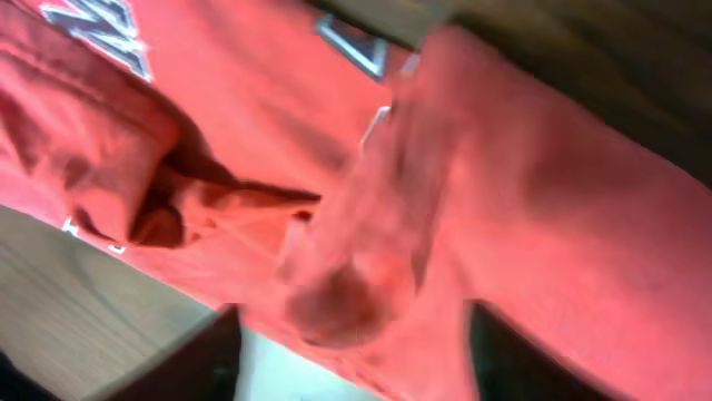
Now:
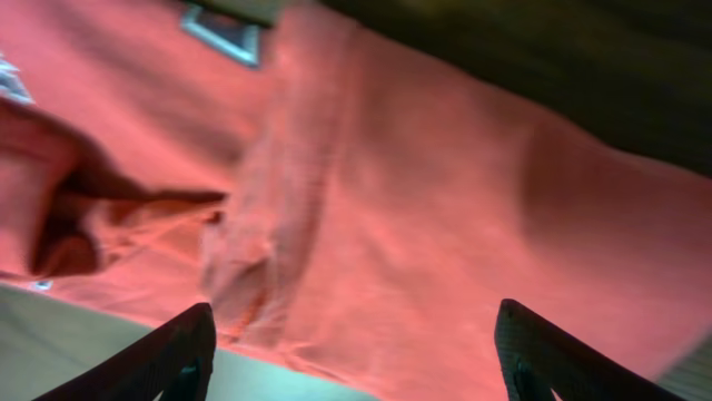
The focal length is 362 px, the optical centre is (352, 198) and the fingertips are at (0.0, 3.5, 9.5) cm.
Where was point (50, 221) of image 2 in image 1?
[150, 192]
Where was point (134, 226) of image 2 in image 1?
[222, 210]
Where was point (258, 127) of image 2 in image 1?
[365, 137]
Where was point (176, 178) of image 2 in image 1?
[268, 173]
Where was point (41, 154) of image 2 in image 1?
[152, 129]
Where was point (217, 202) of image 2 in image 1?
[311, 201]
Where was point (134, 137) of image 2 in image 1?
[237, 126]
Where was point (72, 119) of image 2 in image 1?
[181, 101]
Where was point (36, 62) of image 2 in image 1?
[166, 45]
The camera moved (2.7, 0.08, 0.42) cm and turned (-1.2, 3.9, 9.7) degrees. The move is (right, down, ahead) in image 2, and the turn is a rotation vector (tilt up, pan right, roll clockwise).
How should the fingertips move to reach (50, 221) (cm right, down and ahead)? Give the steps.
Match in image 1: (150, 192)
Lens distortion: small
Without the rotation = (150, 192) rotated by (1.2, -3.9, -9.7) degrees = (118, 222)
Shift in x = 118 - 50 = 68 px
Pixels from centre = 118 - 352 = -234 px
Depth = (focal length · move right - pixels from centre · move ahead) / shift = (362 · 2.7 - (-234) · 0.42) / 68 = (977.4 - (-98.28)) / 68 = 1075.68 / 68 = 15.8 cm
Right of the camera = (x - centre x) · depth / focal length = (50 - 352) · 15.8 / 362 = -13.2 cm
Down from the camera = (y - centre y) · depth / focal length = (221 - 198) · 15.8 / 362 = 1.0 cm
Offset = (right, down, depth) - fingertips = (-13.2, 1.0, 15.8) - (0.0, 3.5, 9.5) = (-13.2, -2.5, 6.3) cm
If I closed now, would that point be between the fingertips? no
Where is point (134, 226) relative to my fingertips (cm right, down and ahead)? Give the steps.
Match in image 1: (222, 210)
Lens distortion: small
Without the rotation = (222, 210) rotated by (1.2, -3.9, -9.7) degrees = (197, 227)
Shift in x = 197 - 134 = 63 px
Pixels from centre = 197 - 352 = -155 px
Depth = (focal length · move right - pixels from centre · move ahead) / shift = (362 · 2.7 - (-155) · 0.42) / 63 = (977.4 - (-65.1)) / 63 = 1042.5 / 63 = 16.5 cm
Right of the camera ≈ -10.1 cm
Down from the camera ≈ 1.3 cm
Offset = (right, down, depth) - fingertips = (-10.1, 1.3, 16.5) - (0.0, 3.5, 9.5) = (-10.1, -2.2, 7.0) cm
If I closed now, would that point be between the fingertips? no
